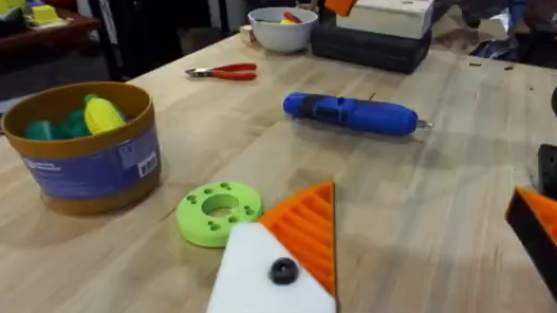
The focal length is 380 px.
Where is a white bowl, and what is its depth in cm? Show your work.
Location: (282, 29)
Edges: (253, 30), (311, 30)
Span in the image = 311 - 253 = 58 px
True span: about 12.4 cm
Distance = focal length * true span / span in the image = 380 * 12.4 / 58 = 81.2 cm
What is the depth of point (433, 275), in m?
0.367
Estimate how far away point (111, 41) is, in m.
2.395
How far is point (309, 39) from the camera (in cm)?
85.0
